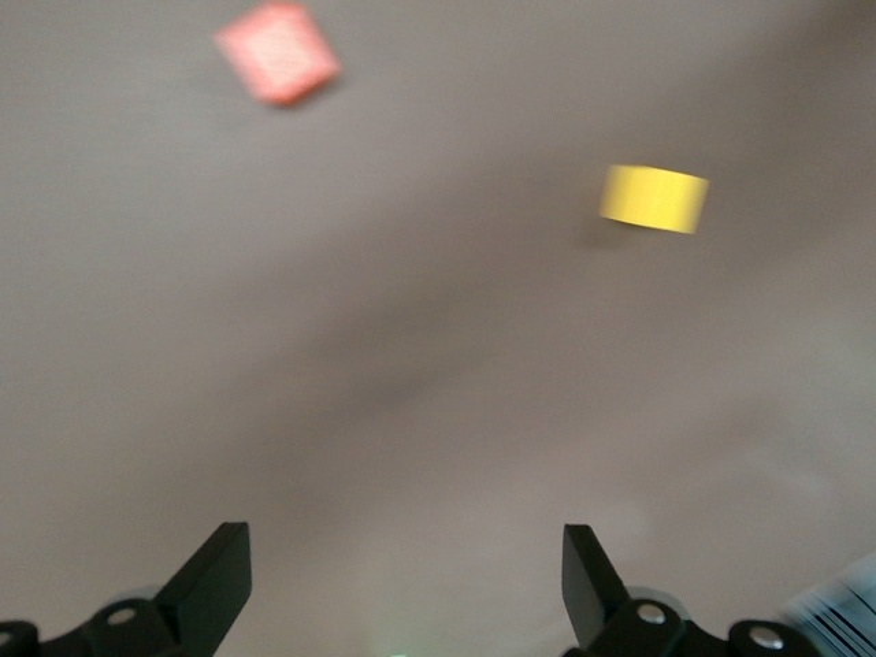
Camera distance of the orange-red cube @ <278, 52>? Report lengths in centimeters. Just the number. 36.5
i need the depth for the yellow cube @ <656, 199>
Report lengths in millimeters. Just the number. 469
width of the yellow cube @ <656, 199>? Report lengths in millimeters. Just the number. 53
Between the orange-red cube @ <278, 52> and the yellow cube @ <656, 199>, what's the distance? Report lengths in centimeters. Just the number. 33.0
